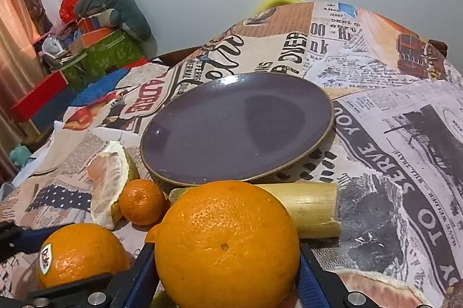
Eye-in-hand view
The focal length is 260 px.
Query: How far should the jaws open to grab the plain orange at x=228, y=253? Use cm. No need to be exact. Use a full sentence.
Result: Side to side, the width of the plain orange at x=228, y=253 is about 6 cm.
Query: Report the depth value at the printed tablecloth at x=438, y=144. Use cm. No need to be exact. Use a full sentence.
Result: The camera is separated from the printed tablecloth at x=438, y=144 by 18 cm.
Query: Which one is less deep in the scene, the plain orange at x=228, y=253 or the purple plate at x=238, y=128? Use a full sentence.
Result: Looking at the plain orange at x=228, y=253 and the purple plate at x=238, y=128, the camera sits closer to the plain orange.
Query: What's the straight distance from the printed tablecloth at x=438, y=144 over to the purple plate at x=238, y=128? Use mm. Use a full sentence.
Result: In the real scene, the printed tablecloth at x=438, y=144 and the purple plate at x=238, y=128 are separated by 206 mm, point to point.
